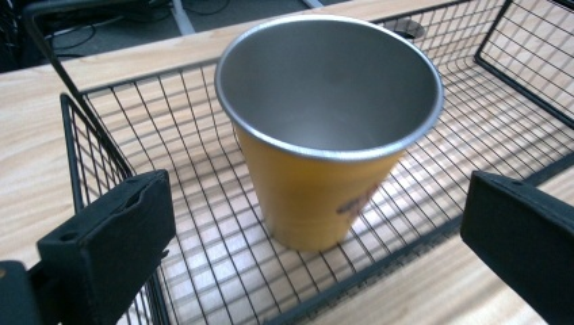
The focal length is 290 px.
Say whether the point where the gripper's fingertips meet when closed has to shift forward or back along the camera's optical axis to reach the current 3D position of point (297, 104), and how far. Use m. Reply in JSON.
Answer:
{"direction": "forward", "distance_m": 0.052}

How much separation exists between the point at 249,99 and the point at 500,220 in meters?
0.110

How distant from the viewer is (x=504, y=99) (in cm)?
28.2

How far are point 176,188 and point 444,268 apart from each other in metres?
0.186

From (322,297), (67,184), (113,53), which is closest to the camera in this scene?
(322,297)

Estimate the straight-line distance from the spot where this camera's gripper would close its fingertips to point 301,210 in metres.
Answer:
0.020

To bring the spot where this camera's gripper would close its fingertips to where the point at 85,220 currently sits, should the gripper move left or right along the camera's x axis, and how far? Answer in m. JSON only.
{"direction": "left", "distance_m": 0.051}

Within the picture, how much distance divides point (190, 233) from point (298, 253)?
71mm

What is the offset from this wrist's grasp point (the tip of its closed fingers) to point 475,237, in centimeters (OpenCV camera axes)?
(4.3, 1.3, -3.3)

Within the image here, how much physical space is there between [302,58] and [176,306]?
0.496ft

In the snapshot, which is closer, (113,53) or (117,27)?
(113,53)

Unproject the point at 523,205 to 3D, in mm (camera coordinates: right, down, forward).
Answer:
(54, 10, 66)

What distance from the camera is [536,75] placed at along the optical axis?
309mm

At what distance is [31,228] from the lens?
0.189 metres

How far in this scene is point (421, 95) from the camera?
117mm

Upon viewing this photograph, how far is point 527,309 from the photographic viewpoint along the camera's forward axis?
171 mm

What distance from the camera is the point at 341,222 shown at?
0.482ft

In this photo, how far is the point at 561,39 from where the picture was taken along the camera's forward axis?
1.166 ft

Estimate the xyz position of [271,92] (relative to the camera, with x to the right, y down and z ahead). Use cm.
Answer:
(-0.8, -3.7, 15.5)

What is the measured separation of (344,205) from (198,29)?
162.0cm

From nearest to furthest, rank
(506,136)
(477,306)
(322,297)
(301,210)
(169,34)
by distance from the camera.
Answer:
1. (322,297)
2. (301,210)
3. (477,306)
4. (506,136)
5. (169,34)

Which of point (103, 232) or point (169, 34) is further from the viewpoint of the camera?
point (169, 34)

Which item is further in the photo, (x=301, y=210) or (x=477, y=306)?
(x=477, y=306)

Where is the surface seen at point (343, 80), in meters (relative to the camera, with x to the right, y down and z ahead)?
(0.029, -0.043, 0.154)

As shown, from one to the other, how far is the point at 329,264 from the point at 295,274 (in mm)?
22

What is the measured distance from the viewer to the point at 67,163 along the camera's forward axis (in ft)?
0.723

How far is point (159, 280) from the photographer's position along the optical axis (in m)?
0.171
